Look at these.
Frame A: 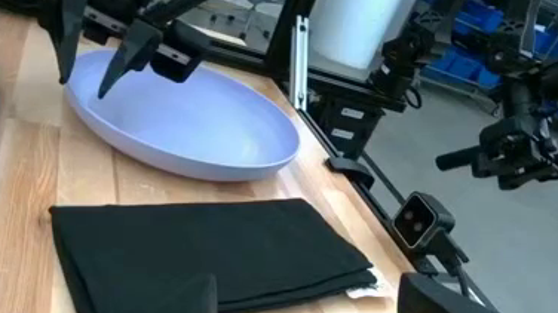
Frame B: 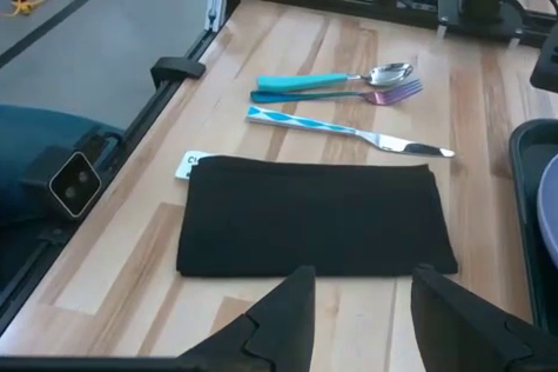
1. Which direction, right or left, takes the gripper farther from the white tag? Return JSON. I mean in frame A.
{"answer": "left"}
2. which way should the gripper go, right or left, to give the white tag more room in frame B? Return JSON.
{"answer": "right"}
